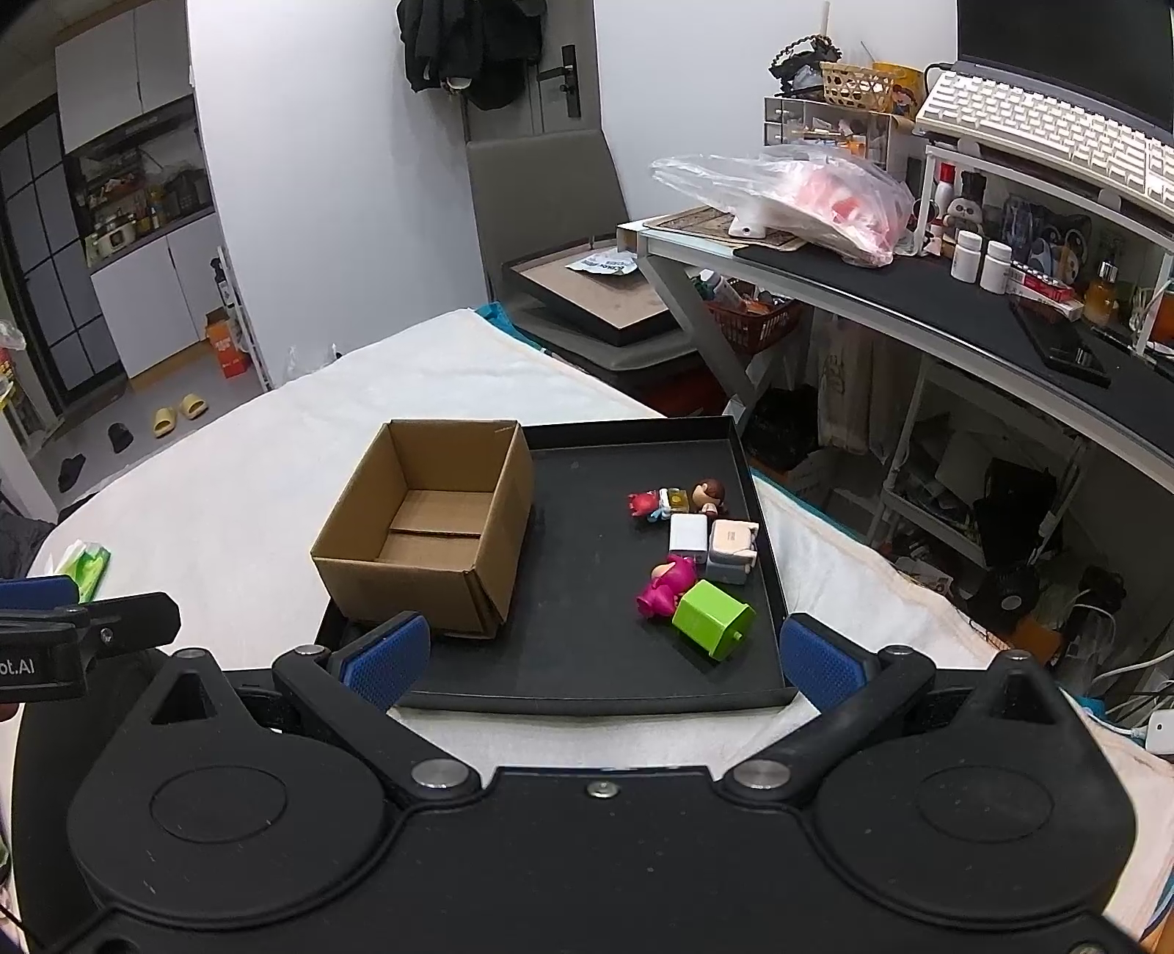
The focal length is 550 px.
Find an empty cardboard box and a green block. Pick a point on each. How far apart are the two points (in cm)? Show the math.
Empty cardboard box: at (434, 536), depth ≈ 54.4 cm
Green block: at (714, 618), depth ≈ 40.9 cm
Difference across the image ≈ 26.5 cm
Depth difference = 54.4 - 40.9 = 13.5 cm
Total distance = √(difference across the image² + depth difference²) = √(26.5² + 13.5²) = 29.7 cm
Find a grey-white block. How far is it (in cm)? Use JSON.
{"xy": [728, 572], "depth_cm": 47.4}
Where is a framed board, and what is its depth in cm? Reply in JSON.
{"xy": [588, 287], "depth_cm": 102.3}
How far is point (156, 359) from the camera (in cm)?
210.6
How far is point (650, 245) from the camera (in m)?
0.630
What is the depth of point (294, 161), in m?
1.307
